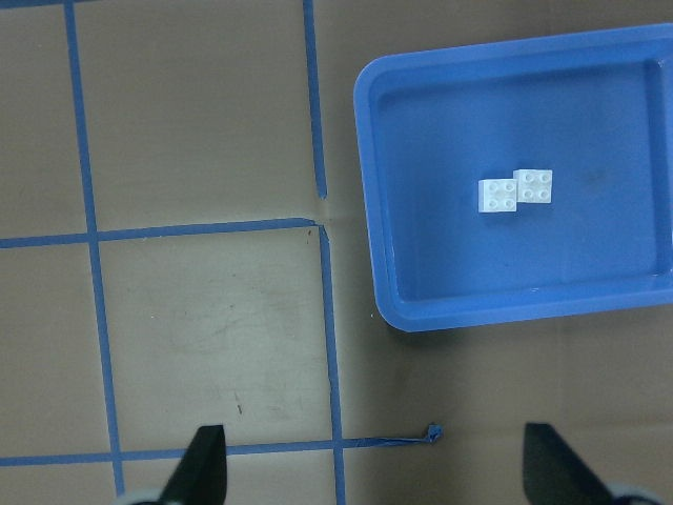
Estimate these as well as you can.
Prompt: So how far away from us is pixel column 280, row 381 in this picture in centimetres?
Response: The depth is 51.8 centimetres.

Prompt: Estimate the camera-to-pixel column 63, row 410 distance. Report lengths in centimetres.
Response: It's about 52.5 centimetres away.

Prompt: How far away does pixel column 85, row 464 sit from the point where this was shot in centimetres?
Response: Pixel column 85, row 464 sits about 53.0 centimetres away.

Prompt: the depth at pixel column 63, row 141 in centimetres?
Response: Looks like 50.0 centimetres.

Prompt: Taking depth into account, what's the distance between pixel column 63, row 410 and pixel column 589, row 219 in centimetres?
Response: 59.0 centimetres

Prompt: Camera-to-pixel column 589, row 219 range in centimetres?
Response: Its depth is about 49.7 centimetres.

